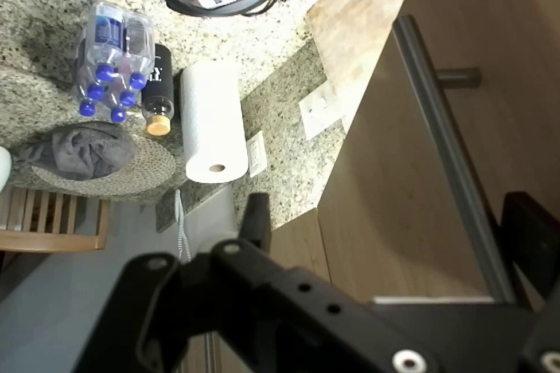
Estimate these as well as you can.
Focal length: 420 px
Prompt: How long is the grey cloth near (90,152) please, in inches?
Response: 12.6in

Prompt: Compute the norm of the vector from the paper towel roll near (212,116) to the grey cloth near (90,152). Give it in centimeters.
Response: 33.0cm

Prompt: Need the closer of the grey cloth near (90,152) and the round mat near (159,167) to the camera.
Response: The grey cloth

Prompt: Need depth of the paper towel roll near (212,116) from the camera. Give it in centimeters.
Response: 104.1cm

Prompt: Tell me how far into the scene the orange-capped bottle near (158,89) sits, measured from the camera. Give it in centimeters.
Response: 97.6cm

